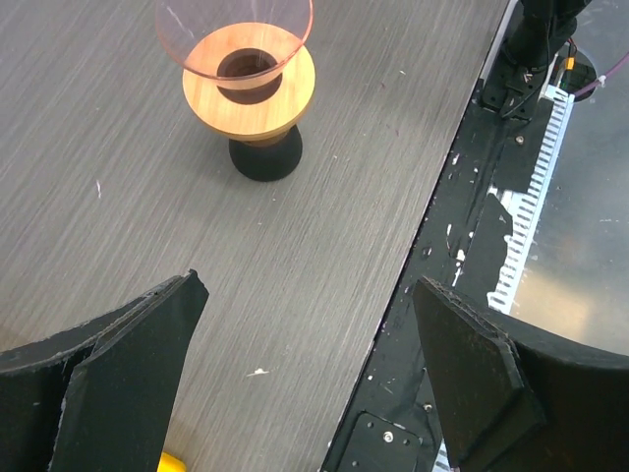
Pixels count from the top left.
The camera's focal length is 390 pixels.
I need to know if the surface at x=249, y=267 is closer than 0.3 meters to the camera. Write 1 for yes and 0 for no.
0
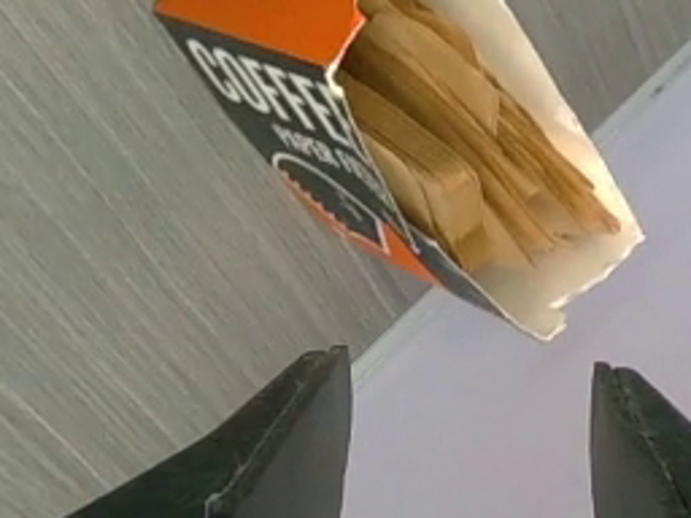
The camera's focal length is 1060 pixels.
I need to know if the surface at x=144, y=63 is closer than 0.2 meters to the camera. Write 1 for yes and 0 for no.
0
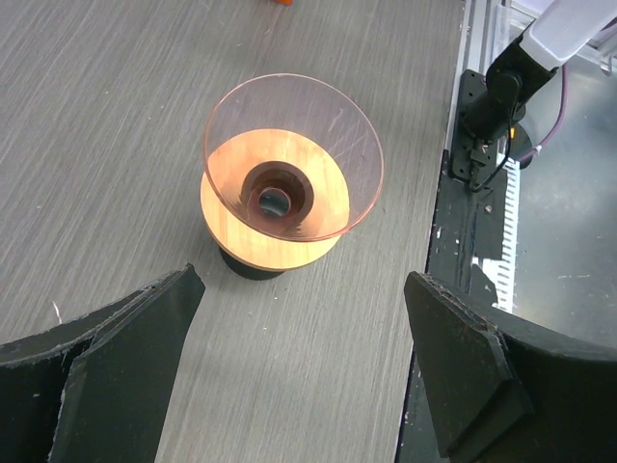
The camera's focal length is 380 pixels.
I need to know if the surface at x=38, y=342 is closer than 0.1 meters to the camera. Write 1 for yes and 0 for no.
1
